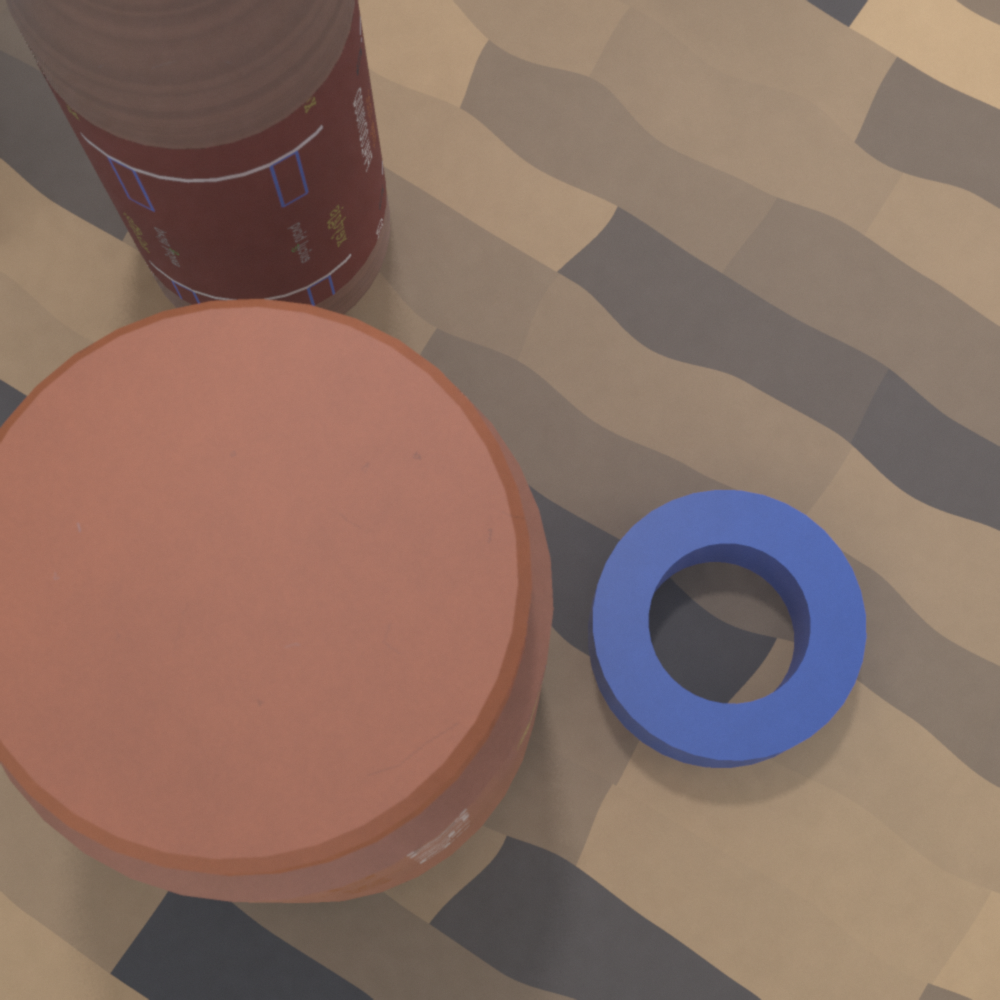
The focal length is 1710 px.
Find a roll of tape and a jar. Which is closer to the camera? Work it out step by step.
Roll of tape: pixel (762, 551), depth ~ 34.0 cm
Jar: pixel (265, 605), depth ~ 23.8 cm
Compare the depths: 23.8 < 34.0
Closer to the camera: jar
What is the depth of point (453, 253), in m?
0.374
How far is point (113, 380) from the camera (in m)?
0.245
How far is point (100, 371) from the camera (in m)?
0.245
